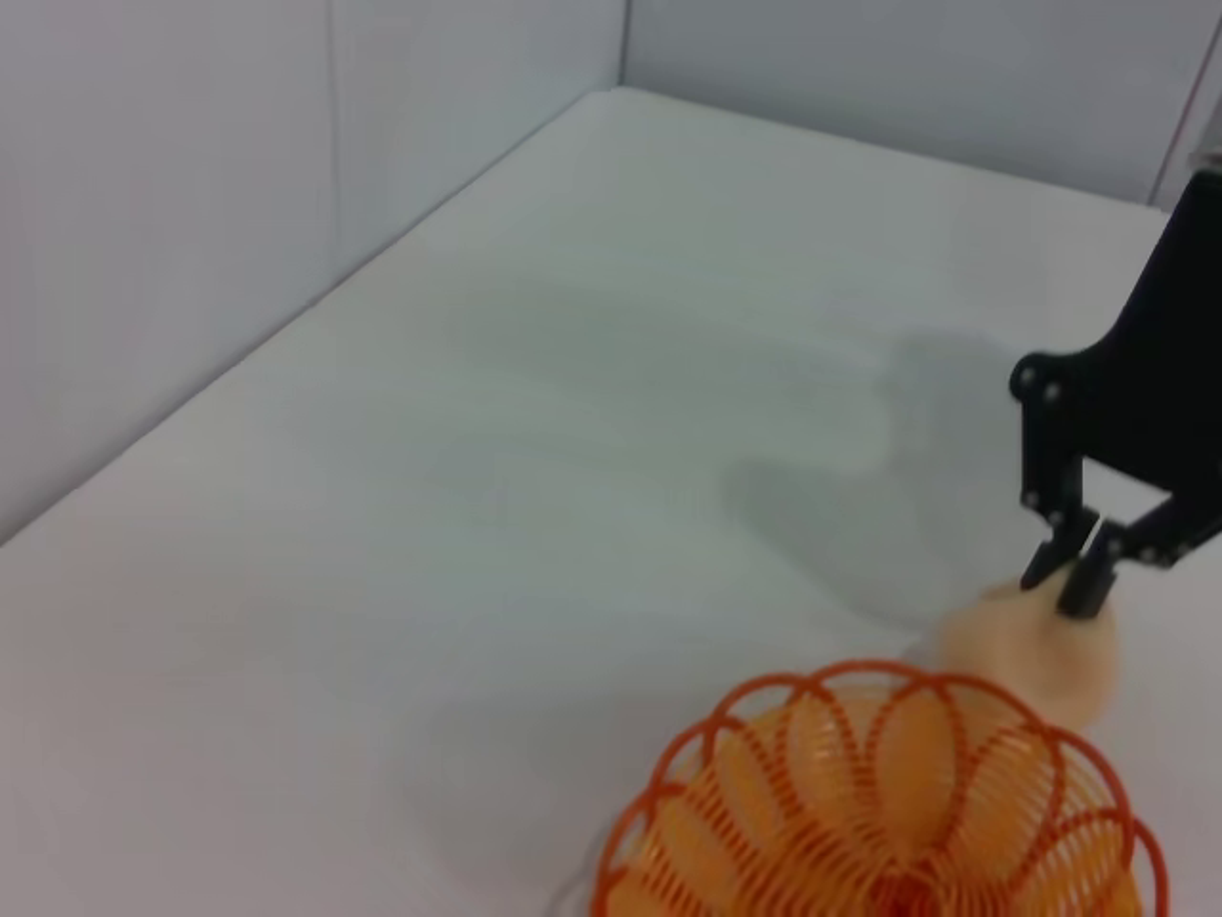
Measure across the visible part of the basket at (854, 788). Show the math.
True size ~ 13.3 cm
Edge pixels: (645, 789), (1121, 787)
Size in pixels = sqrt((1121 - 645)**2 + (789 - 787)**2) = 476 px
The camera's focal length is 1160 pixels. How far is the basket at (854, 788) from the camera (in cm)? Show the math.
Depth = focal length * true size / size in pixels = 1160 * 13.3 / 476 = 32.4 cm
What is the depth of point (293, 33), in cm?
47.9
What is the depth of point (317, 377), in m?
0.516
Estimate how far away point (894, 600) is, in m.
0.443
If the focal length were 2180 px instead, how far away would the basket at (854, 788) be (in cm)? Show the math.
Depth = focal length * true size / size in pixels = 2180 * 13.3 / 476 = 60.9 cm
